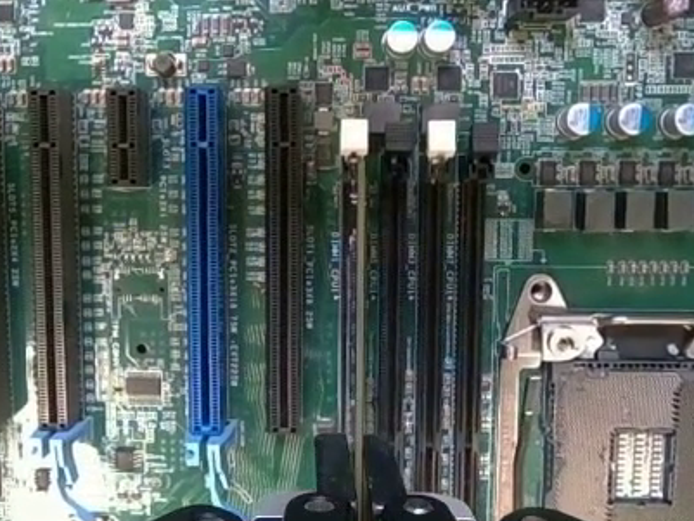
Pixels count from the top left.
The estimated depth of the CPU socket at x=641, y=428 from the camera is 0.188 m.
The depth of point x=21, y=331 is 0.183 m.
Along the camera's viewing axis, point x=203, y=180 is 0.174 m out.
Point x=279, y=224 sits 0.176 m from the camera.
From where the picture was taken, point x=75, y=92 is about 0.177 m away.
